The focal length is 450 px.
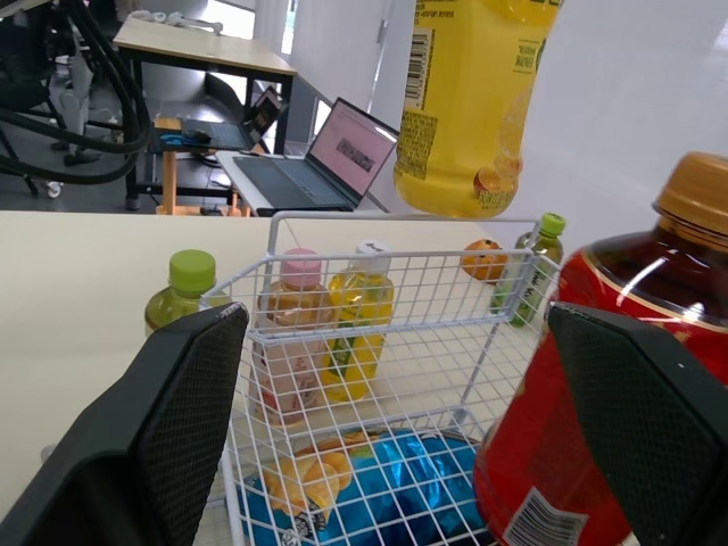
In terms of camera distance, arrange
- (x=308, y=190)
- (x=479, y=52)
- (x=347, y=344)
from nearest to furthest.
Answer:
(x=479, y=52) → (x=347, y=344) → (x=308, y=190)

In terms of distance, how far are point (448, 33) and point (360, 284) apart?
22.5 centimetres

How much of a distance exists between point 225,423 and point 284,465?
8.08 inches

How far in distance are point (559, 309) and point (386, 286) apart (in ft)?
0.892

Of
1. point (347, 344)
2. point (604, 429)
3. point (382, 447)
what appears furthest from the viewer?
point (347, 344)

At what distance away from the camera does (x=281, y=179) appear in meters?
1.190

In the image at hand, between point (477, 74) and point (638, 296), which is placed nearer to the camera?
point (638, 296)

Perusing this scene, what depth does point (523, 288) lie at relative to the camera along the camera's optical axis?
29.5cm

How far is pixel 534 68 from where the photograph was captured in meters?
0.175

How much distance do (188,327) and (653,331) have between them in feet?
0.264

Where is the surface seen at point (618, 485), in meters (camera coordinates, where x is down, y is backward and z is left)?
(0.036, -0.076, -0.044)

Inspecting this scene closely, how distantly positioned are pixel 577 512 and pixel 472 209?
118 mm

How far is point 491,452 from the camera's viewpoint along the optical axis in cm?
17.8

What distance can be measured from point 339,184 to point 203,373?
114.8cm

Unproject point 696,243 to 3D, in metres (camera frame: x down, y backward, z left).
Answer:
(-0.009, -0.124, -0.093)

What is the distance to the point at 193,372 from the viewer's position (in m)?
0.071

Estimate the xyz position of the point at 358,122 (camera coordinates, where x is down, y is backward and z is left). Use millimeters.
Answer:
(-408, -1187, 18)

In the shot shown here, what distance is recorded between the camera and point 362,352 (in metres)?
0.378

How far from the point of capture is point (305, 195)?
44.52 inches

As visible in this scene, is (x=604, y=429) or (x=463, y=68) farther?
(x=463, y=68)

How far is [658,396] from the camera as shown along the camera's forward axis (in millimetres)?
66

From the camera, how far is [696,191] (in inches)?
4.80

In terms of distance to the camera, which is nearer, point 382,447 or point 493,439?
point 493,439
